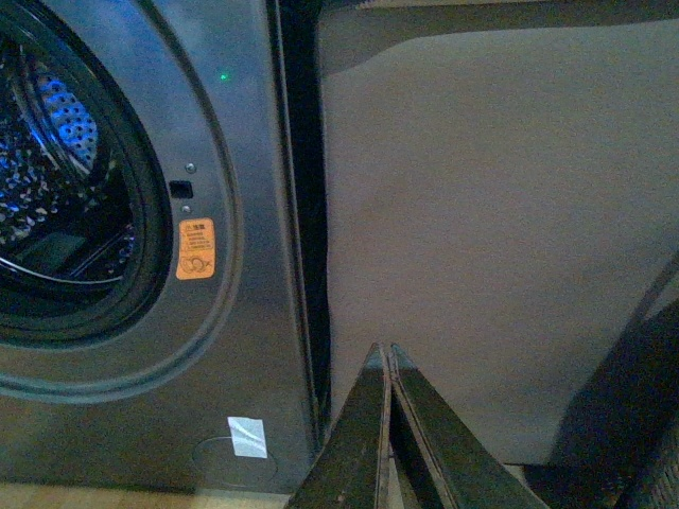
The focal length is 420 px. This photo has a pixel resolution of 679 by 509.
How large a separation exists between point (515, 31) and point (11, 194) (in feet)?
2.770

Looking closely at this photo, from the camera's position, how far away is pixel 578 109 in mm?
306

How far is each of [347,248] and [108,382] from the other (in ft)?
1.084

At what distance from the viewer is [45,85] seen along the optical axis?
76.4 cm

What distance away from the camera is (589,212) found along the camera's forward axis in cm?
34.7

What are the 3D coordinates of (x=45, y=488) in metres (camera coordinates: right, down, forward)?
(-0.441, 0.343, 0.627)

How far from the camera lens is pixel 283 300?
405 mm

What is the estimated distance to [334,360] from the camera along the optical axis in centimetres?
47.5

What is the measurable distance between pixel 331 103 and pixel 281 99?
3.8 centimetres

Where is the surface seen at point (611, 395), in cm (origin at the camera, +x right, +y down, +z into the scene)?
(29.5, 14.7, 45.5)

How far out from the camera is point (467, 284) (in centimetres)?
39.6

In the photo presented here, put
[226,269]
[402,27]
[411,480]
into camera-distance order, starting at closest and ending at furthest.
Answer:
[411,480] < [402,27] < [226,269]

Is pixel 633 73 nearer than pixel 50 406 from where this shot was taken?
Yes

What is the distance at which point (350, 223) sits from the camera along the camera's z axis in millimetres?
378

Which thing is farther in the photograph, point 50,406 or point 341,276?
point 50,406

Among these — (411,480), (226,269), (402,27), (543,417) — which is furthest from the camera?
(543,417)

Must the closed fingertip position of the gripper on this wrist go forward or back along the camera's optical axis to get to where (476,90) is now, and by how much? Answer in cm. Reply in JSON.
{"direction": "forward", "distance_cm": 20.4}

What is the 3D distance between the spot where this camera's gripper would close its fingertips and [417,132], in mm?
261

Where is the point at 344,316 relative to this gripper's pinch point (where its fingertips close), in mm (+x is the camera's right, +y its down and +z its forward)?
(-3, 36, 337)

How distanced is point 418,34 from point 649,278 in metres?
0.295

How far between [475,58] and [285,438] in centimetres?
44.6

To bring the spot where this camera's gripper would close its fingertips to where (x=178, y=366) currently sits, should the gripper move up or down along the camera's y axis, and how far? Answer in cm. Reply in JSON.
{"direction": "down", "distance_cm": 9.5}

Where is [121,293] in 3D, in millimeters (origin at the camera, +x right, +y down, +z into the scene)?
(-220, 34, 424)

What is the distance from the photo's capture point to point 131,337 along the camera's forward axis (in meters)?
0.450

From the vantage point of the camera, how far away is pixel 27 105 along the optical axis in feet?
2.521

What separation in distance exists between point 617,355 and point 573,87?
280 mm
